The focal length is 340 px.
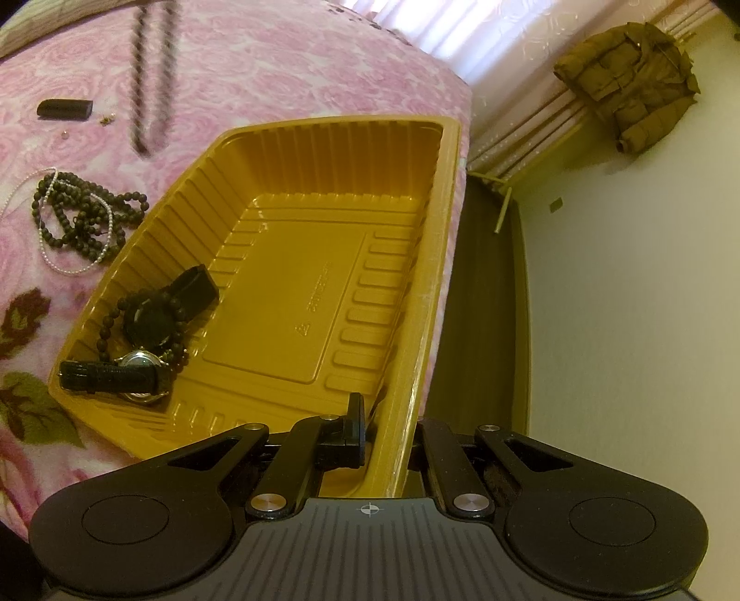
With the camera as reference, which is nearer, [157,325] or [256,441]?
[256,441]

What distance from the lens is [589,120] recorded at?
126.9 cm

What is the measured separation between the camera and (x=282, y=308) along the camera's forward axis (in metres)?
0.228

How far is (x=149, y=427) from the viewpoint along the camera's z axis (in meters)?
0.161

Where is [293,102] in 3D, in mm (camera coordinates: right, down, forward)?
(-110, -320, 430)

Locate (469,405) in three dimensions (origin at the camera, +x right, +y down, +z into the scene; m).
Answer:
(0.357, 0.302, 1.163)

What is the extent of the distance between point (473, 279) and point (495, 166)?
79.0 cm

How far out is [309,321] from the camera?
220 mm

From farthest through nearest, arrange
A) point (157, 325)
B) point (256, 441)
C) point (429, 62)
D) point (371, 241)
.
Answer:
1. point (429, 62)
2. point (371, 241)
3. point (157, 325)
4. point (256, 441)

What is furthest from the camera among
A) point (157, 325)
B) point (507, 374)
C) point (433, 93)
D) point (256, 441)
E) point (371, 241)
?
point (507, 374)

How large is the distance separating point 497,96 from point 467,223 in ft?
2.376

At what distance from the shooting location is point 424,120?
222 millimetres

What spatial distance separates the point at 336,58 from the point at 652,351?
1.184 m

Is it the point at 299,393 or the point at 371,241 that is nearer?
the point at 299,393

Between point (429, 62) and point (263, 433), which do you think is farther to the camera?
point (429, 62)

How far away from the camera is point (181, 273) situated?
21.6 centimetres

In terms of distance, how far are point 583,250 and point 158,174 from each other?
5.085 feet

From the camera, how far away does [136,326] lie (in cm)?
18.2

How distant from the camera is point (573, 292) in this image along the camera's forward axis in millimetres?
1251

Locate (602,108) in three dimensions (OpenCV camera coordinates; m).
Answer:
(1.080, -0.971, 1.091)

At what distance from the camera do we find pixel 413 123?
0.226 meters

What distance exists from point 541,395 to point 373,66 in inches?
47.31

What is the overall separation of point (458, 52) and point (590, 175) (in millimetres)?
924
